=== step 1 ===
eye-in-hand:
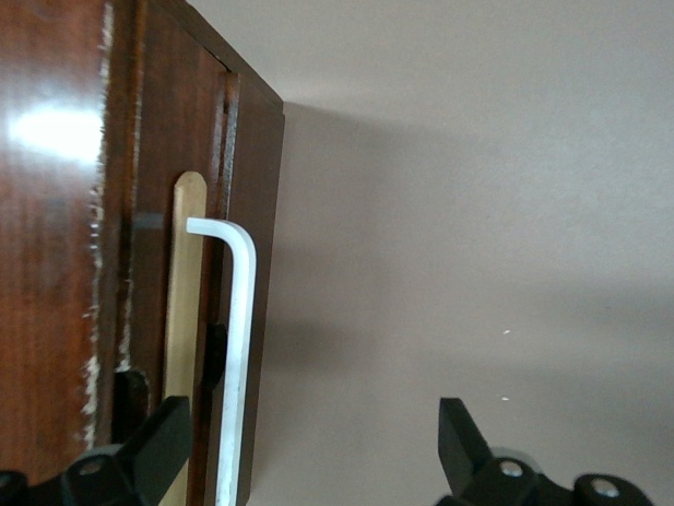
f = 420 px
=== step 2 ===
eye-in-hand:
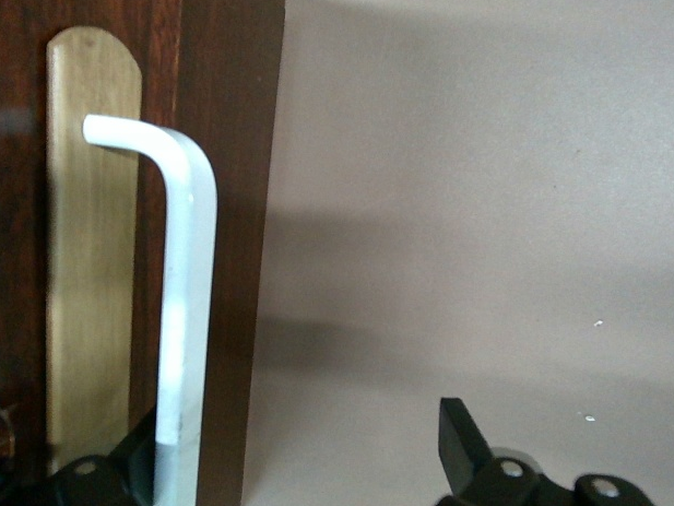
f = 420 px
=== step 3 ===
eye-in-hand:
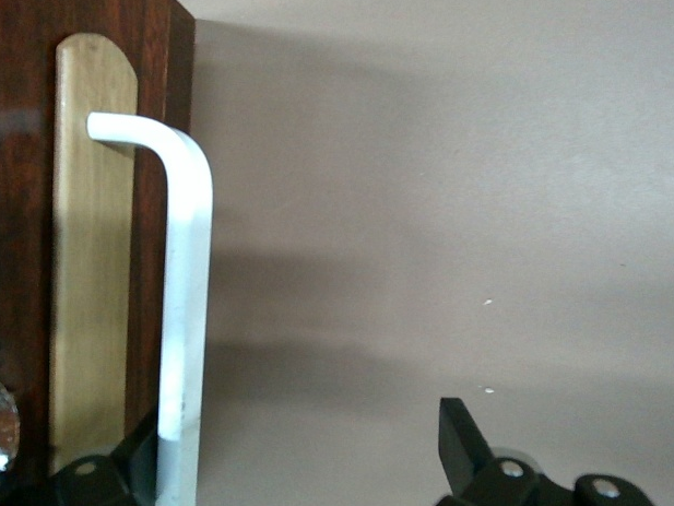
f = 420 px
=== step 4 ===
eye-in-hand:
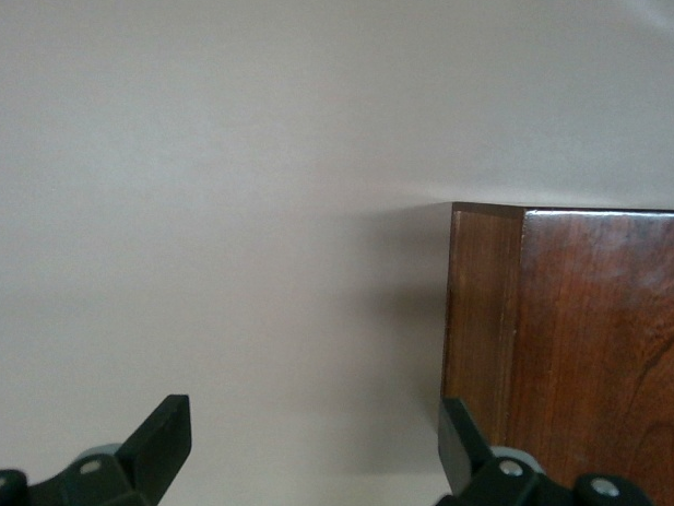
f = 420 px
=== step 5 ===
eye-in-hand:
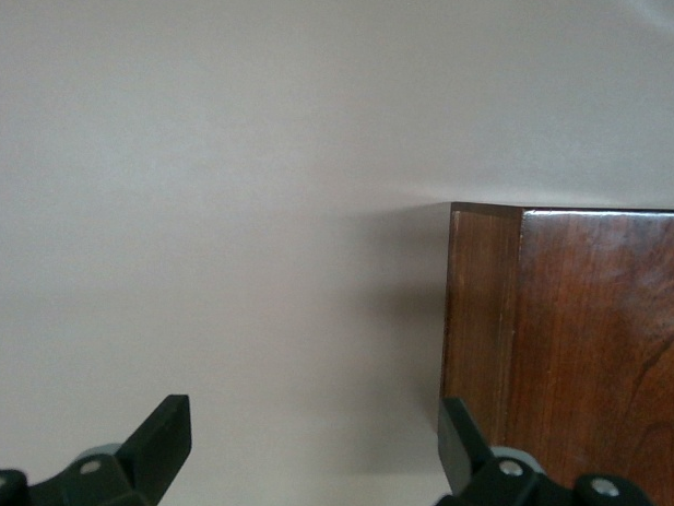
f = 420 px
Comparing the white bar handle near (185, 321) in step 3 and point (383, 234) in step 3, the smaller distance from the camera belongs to the white bar handle near (185, 321) in step 3.
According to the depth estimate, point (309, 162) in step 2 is 25.7 cm from the camera.
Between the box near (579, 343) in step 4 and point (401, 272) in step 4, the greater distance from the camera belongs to point (401, 272) in step 4.
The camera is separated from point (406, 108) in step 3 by 25.2 cm.
